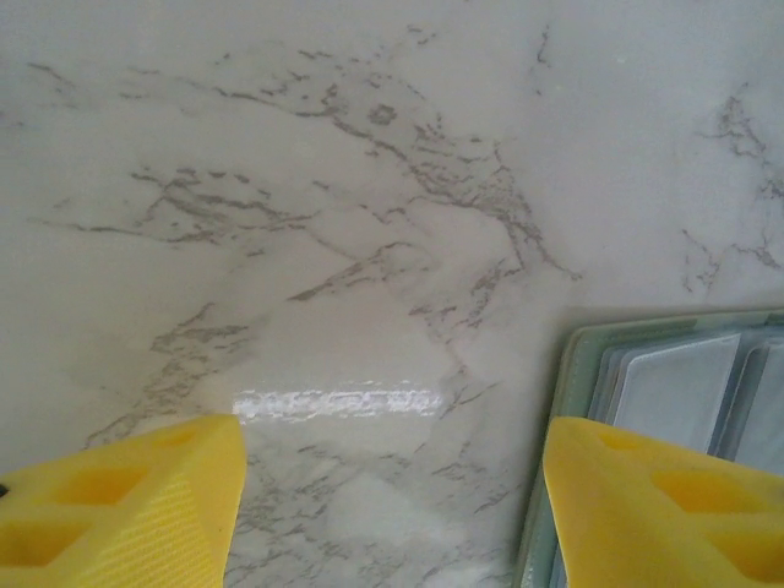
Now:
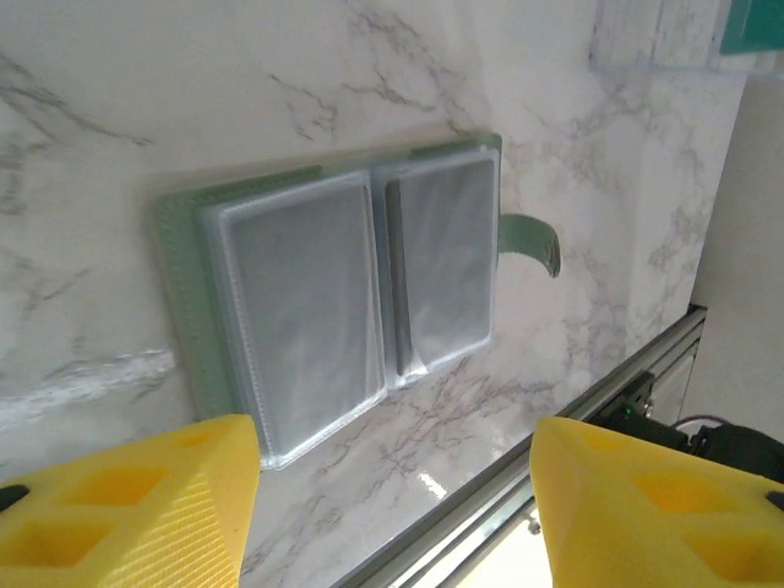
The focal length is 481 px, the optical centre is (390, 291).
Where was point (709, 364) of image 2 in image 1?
out of view
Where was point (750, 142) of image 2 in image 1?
out of view
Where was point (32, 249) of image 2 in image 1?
[472, 358]
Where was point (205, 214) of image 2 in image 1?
[610, 354]
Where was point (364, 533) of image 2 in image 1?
out of view
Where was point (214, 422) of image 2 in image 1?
on the gripper
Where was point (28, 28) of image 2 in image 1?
[544, 176]
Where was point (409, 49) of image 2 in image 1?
out of view
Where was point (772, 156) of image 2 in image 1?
out of view
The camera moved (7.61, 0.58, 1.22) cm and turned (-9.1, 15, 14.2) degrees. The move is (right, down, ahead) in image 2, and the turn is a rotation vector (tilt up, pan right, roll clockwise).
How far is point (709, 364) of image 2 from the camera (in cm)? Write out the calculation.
Same point in image 1: out of view, so can't triangulate
Depth by eye ≈ 68.2 cm
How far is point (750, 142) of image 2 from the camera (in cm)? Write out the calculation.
Same point in image 1: out of view, so can't triangulate
Depth by eye ≈ 58.1 cm
